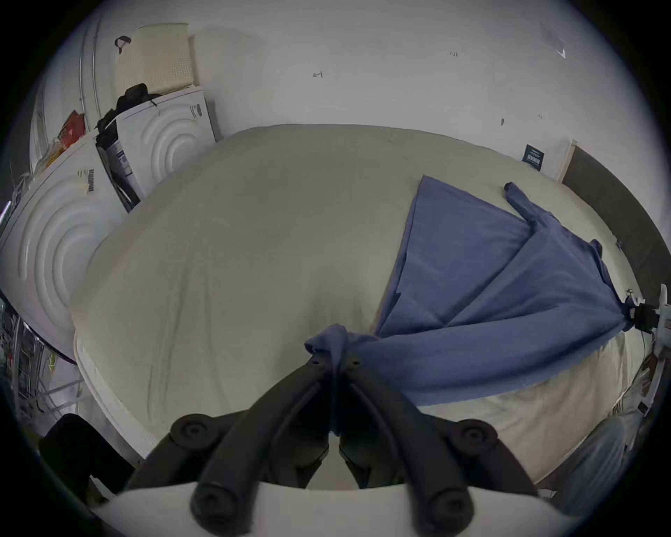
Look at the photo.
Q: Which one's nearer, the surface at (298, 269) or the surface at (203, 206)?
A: The surface at (298, 269).
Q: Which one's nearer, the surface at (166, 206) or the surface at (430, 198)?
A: The surface at (430, 198).
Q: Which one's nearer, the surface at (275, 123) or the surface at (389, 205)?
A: The surface at (389, 205).
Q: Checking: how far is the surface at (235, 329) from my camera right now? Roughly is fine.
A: Approximately 167 millimeters.
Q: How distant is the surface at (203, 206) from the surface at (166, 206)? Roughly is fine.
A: Approximately 159 millimeters.
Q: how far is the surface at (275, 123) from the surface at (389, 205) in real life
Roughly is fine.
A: Approximately 996 millimeters.
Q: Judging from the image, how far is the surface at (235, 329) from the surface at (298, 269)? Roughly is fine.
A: Approximately 90 millimeters.
